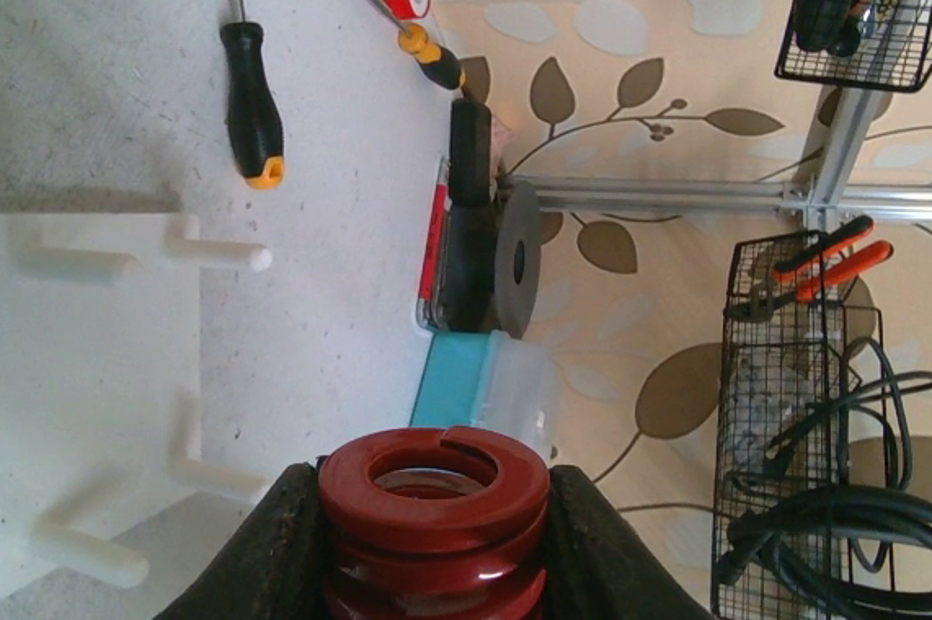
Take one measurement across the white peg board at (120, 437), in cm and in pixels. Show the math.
True span ≈ 16.6 cm
Edge pixels: (108, 211), (128, 585)
Apparent span = √((128 - 108)² + (585 - 211)²) = 375 px
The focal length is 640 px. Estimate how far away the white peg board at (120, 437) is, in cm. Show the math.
Distance from the camera = focal length × true span / apparent span = 640 × 16.6 / 375 = 28.3 cm
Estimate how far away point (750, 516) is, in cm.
56.7
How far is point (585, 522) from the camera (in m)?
0.073
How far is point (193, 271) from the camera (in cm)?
35.3
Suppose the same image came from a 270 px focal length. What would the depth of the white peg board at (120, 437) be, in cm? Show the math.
Distance from the camera = focal length × true span / apparent span = 270 × 16.6 / 375 = 12.0 cm
